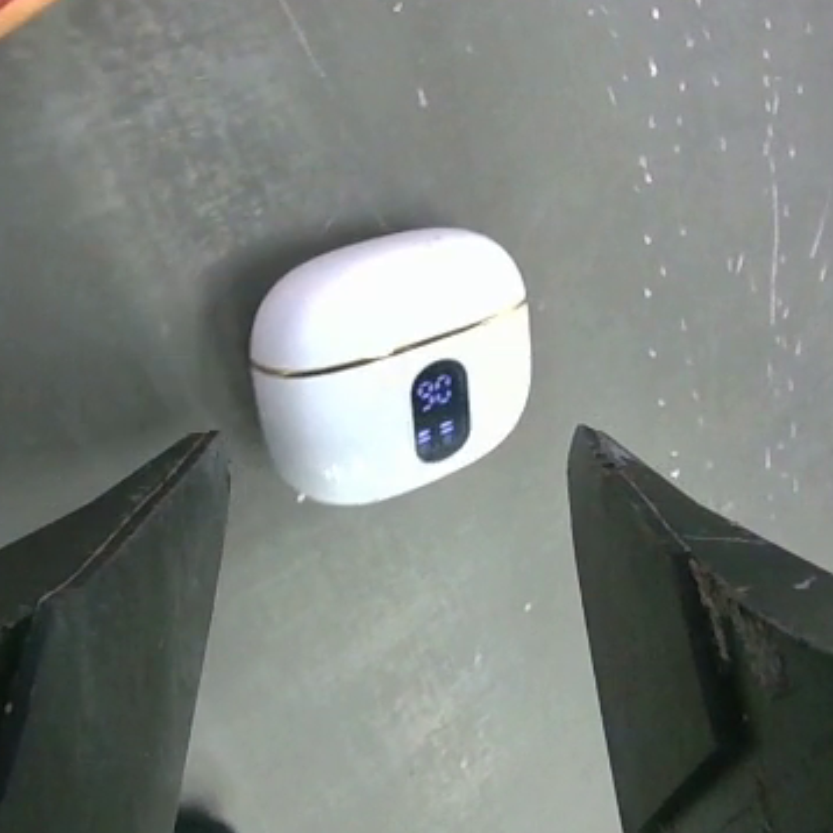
<question>Give me the width of the white charging case at 389,354, please.</question>
<answer>5.2 centimeters.</answer>
<question>What depth does the camera see the white charging case at 389,354 at?</question>
<answer>14.9 centimeters.</answer>
